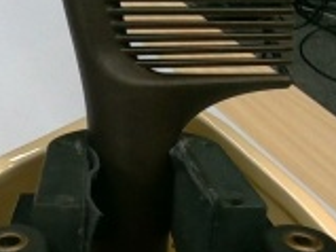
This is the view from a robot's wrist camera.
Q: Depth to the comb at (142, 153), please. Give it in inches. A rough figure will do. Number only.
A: 4
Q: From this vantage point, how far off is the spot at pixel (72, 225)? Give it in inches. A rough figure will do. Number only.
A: 3
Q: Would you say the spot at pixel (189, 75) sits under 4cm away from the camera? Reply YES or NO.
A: NO
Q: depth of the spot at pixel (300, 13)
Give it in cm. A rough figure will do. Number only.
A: 178
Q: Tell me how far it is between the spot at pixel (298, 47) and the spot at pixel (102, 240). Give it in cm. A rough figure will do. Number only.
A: 163
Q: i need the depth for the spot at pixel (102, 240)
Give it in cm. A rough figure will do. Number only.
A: 9
